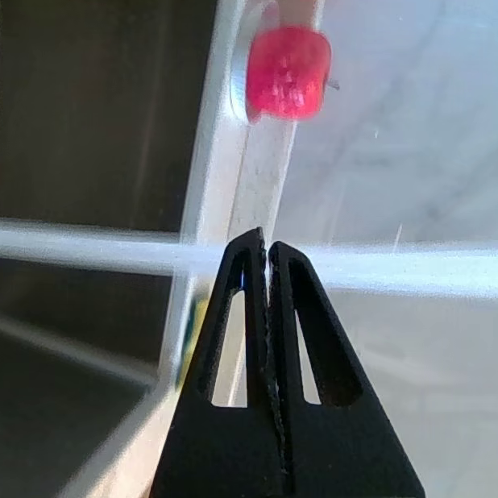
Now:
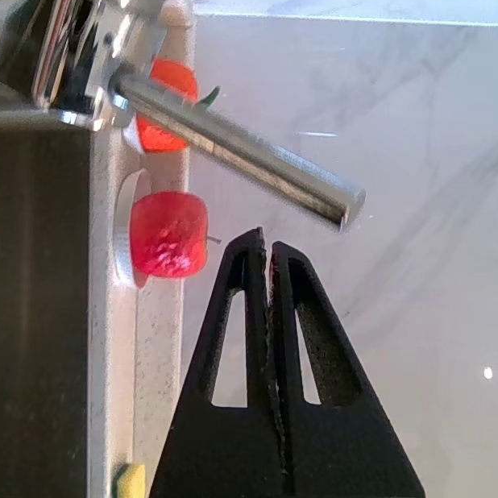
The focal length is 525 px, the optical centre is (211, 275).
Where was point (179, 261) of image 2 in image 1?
[293, 98]
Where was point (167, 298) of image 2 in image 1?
[275, 144]
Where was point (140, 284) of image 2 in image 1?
[252, 119]
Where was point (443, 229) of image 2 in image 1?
out of view
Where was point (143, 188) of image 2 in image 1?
[271, 21]
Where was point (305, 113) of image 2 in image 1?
out of view
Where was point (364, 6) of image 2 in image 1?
out of view
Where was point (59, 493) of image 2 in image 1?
[146, 296]
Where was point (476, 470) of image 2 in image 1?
out of view
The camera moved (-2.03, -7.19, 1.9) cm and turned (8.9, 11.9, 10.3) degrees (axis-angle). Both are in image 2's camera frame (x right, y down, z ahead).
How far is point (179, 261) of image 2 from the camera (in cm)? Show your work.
Same point in image 1: (293, 98)
Lens distortion: small
With the camera's turn undone = (293, 98) rotated by (-8.9, -11.9, -10.3) degrees = (158, 184)
Shift in y = 184 - 261 = -77 px
Pixels from centre = 184 - 275 = -91 px
Depth = (focal length · move down - pixels from centre · move ahead) / shift = (525 · (-7.19) - (-91) · 1.9) / (-77) = (-3774.75 - (-172.9)) / (-77) = -3601.85 / (-77) = 46.8 cm
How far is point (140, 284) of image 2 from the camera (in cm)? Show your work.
Same point in image 1: (252, 119)
Lens distortion: small
With the camera's turn undone = (252, 119) rotated by (-8.9, -11.9, -10.3) degrees = (123, 208)
Shift in y = 208 - 284 = -76 px
Pixels from centre = 208 - 275 = -67 px
Depth = (focal length · move down - pixels from centre · move ahead) / shift = (525 · (-7.19) - (-67) · 1.9) / (-76) = (-3774.75 - (-127.3)) / (-76) = -3647.45 / (-76) = 48.0 cm
